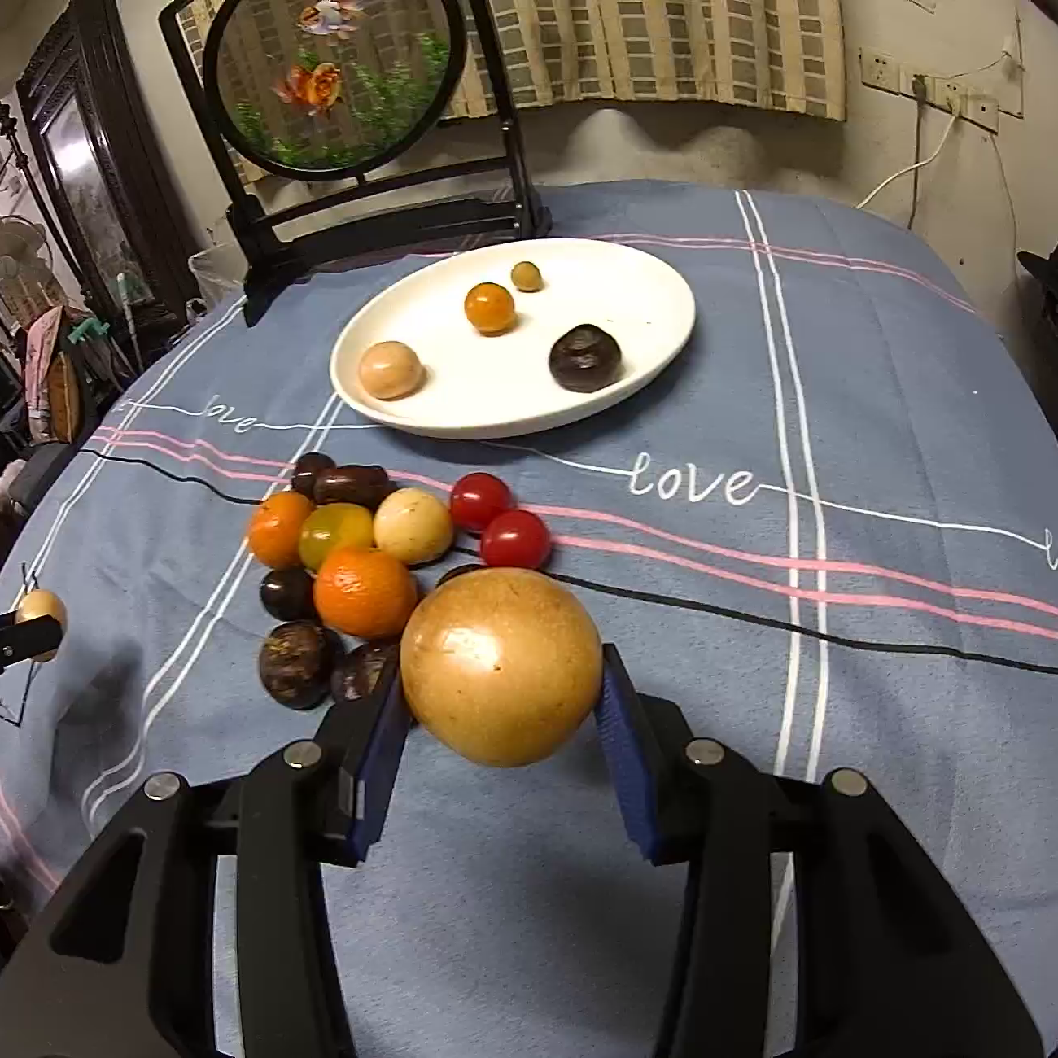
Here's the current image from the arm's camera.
### Tell me how far it is between the black stand located at <391, 235> and the white oval plate located at <478, 392>. In millimeters, please. Digits only.
305

### distance camera the larger tan round fruit located at <501, 668>
In millimeters, please. Digits only.
97

### In the real world, how wide is the larger tan round fruit located at <501, 668> (millimeters)? Digits only.
45

